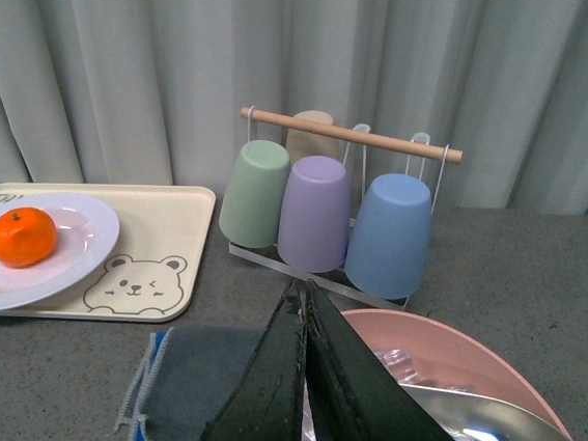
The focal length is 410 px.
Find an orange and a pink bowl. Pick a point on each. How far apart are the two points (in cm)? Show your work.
Orange: pixel (22, 236), depth ≈ 49.1 cm
Pink bowl: pixel (446, 355), depth ≈ 31.6 cm
Gap in the image plane ≈ 43.4 cm
Depth gap = 49.1 − 31.6 = 17.5 cm
Total distance = √(gap in the image plane² + depth gap²) = √(43.4² + 17.5²) = 46.8 cm
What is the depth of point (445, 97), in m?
0.563
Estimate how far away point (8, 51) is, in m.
0.528
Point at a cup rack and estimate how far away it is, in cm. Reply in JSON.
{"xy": [333, 280], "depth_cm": 48.7}
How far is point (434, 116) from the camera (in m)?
0.572
